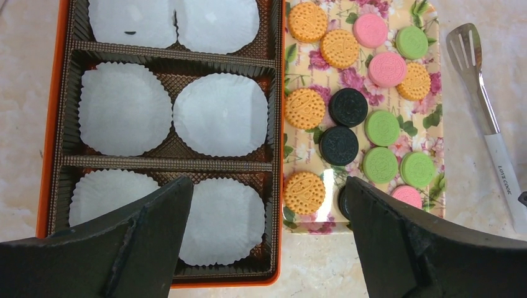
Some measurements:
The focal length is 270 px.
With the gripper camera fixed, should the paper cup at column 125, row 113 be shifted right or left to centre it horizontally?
right
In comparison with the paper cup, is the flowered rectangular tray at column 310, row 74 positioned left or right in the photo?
right
